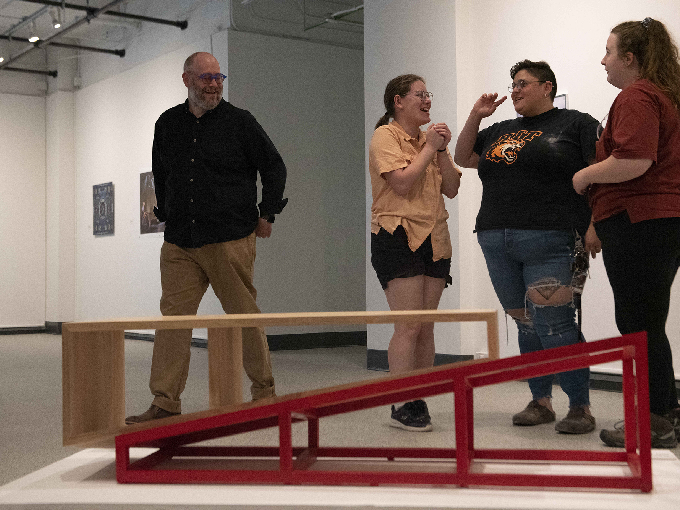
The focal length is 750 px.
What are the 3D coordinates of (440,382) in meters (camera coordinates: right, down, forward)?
(0.25, 0.32, 1.89)

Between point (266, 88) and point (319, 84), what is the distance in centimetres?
60

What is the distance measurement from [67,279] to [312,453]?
8.23 meters

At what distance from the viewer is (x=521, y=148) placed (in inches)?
111

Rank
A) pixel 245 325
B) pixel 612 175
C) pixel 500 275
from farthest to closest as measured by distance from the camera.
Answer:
pixel 500 275 > pixel 612 175 > pixel 245 325

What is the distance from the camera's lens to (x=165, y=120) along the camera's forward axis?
329 cm

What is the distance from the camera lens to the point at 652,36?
251 centimetres

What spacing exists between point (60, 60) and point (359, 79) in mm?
4284

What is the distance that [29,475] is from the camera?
2.08 metres

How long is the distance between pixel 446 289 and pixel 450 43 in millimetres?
1570

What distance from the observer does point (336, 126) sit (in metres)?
7.40

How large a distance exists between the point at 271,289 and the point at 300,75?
208 centimetres

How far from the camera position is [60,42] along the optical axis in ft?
30.4

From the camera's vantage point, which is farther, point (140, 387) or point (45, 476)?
point (140, 387)

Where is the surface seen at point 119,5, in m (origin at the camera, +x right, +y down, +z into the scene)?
(-2.42, -2.74, 8.24)

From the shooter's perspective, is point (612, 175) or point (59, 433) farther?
point (59, 433)

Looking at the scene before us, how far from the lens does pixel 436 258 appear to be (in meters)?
2.94

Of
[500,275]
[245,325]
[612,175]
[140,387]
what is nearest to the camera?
[245,325]

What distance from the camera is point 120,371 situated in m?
2.05

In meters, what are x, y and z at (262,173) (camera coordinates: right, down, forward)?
(-0.34, -0.36, 3.31)

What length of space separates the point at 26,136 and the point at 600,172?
885 centimetres

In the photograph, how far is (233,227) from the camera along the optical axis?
3138 millimetres

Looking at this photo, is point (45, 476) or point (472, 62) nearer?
point (45, 476)
